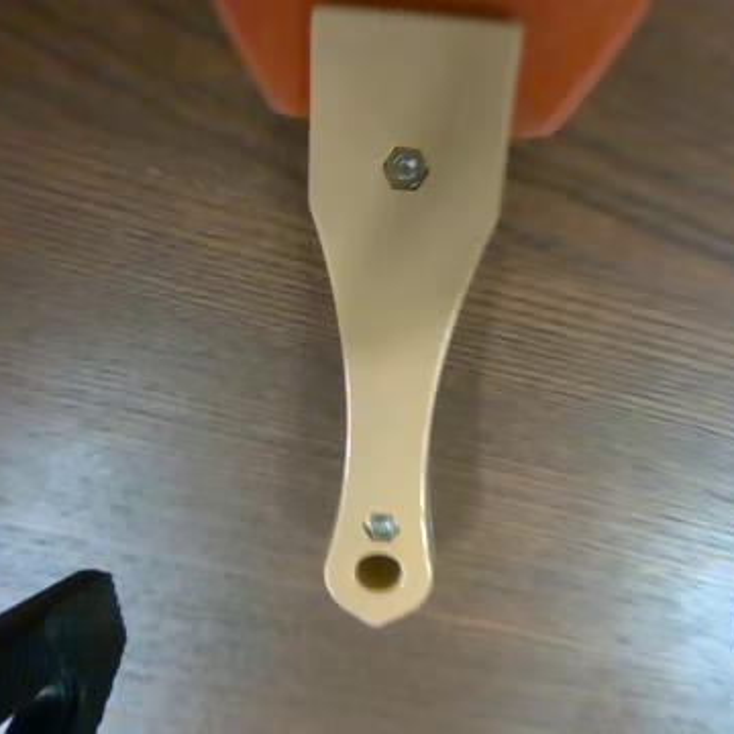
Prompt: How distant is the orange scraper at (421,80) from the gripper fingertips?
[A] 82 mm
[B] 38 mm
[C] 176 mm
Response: [A]

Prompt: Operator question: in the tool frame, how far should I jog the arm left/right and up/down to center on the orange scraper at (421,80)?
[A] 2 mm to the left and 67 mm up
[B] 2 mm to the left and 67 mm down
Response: [A]

